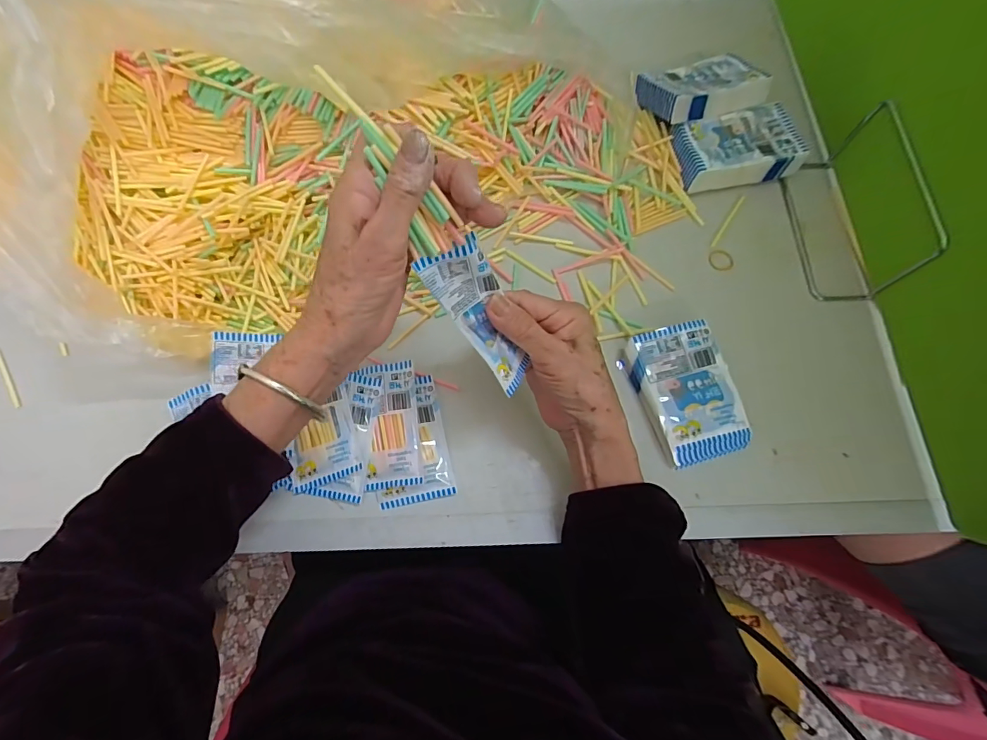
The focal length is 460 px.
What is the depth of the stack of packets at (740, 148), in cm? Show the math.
Edges: (680, 169), (805, 140)
True size: about 12.4 cm
Size in the image = sqrt((805 - 680)^2 + (169 - 140)^2) = 128 px
Depth = focal length * true size / size in the image = 460 * 12.4 / 128 = 44.6 cm
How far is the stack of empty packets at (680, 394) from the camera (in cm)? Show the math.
Edges: (658, 328), (713, 459)
True size: about 12.1 cm
Size in the image = sqrt((713 - 658)^2 + (459 - 328)^2) = 142 px
Depth = focal length * true size / size in the image = 460 * 12.1 / 142 = 39.2 cm
